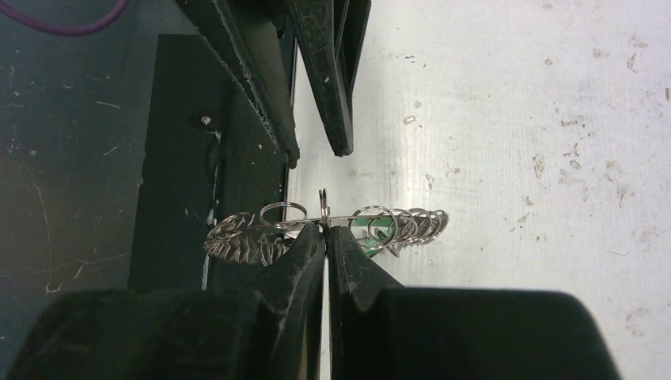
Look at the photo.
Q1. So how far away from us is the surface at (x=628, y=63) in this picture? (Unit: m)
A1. Its depth is about 0.319 meters.

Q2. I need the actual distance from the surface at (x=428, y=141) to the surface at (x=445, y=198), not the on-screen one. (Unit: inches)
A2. About 2.1 inches, straight-line.

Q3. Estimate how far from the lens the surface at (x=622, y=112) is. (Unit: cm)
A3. Somewhere near 31.2 centimeters.

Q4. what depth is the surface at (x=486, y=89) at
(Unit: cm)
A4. The depth is 31.9 centimeters.

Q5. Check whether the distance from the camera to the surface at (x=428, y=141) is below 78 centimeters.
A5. yes

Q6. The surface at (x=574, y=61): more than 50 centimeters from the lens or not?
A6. no

